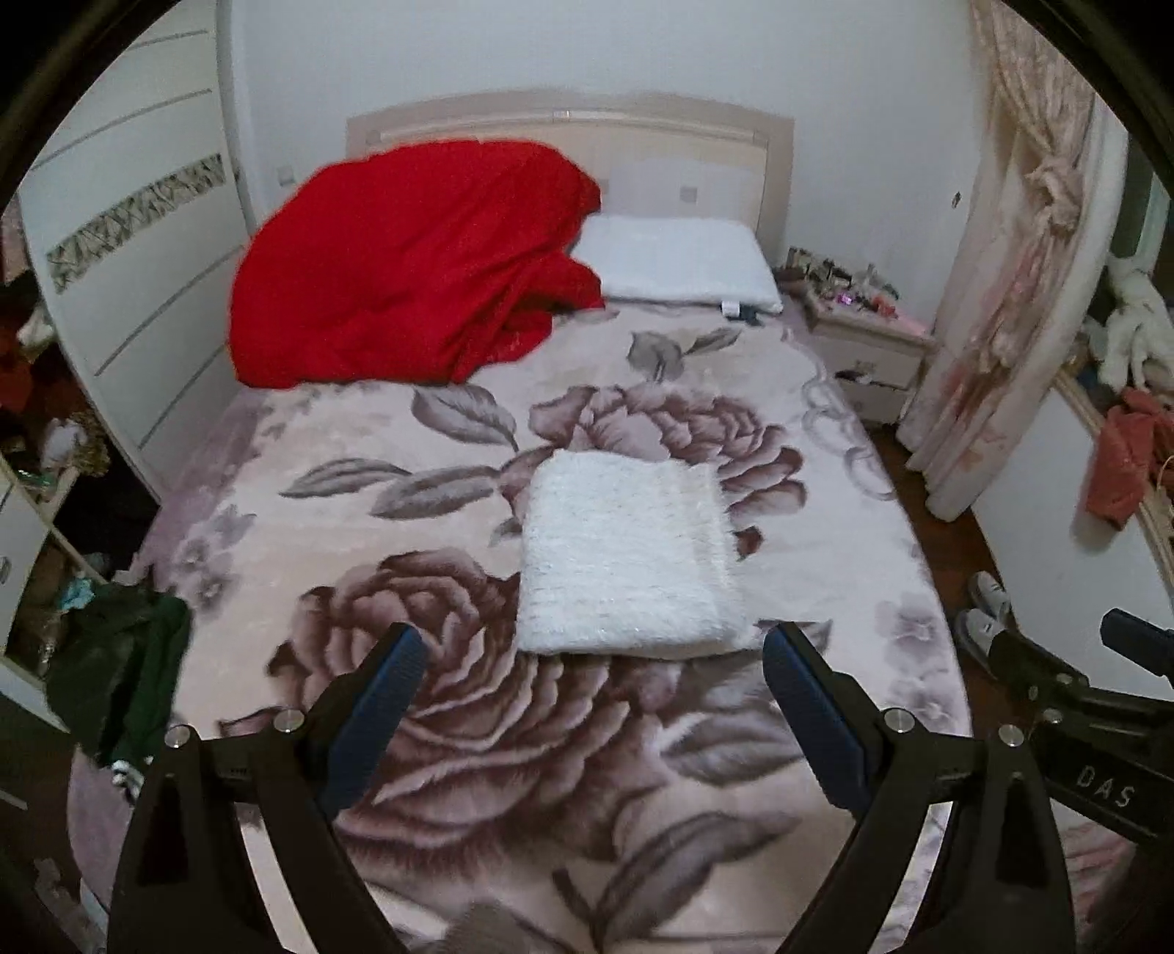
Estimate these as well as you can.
Find the depth of the white fuzzy garment. I need it in cm. About 48.1 centimeters
Which one is closer to the lens, the rose-print blanket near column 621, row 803 or the red cloth near column 425, row 263, in this image? The rose-print blanket
Judging by the image, how wide do you think the white fuzzy garment is (cm)? About 23.8 centimeters
